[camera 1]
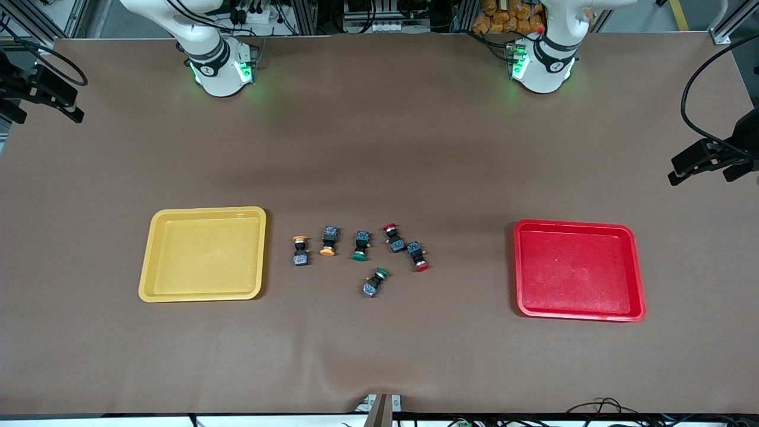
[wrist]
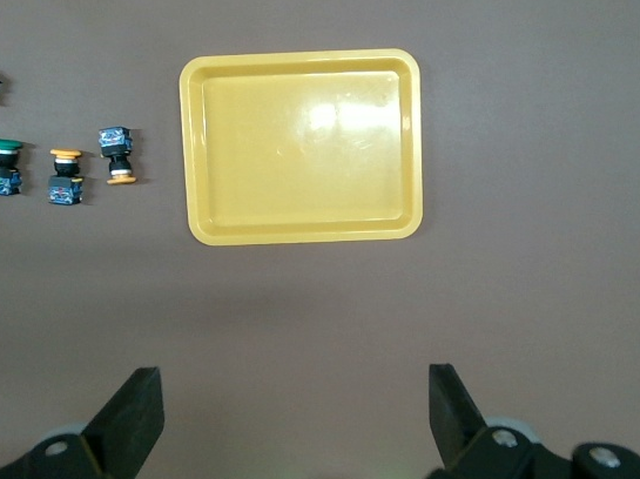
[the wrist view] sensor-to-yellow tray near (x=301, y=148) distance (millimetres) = 661
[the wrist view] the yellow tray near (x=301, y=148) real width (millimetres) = 334
